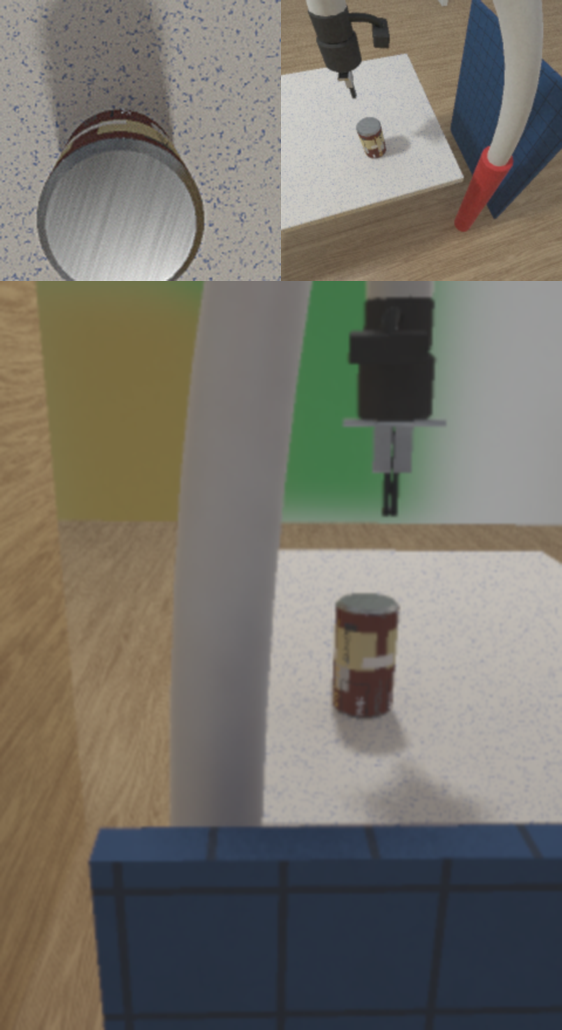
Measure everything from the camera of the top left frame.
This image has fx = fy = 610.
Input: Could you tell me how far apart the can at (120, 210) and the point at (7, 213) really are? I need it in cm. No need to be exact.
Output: 14 centimetres
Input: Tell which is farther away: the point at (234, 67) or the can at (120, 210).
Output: the point at (234, 67)
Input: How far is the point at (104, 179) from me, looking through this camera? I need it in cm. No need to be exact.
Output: 23 centimetres
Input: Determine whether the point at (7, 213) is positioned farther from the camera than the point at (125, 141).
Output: yes
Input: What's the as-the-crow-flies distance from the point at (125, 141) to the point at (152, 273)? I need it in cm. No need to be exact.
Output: 5 centimetres
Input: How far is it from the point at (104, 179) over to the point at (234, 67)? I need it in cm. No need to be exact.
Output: 15 centimetres
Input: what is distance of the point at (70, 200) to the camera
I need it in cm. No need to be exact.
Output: 23 centimetres
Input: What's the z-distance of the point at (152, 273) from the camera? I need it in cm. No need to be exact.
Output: 24 centimetres
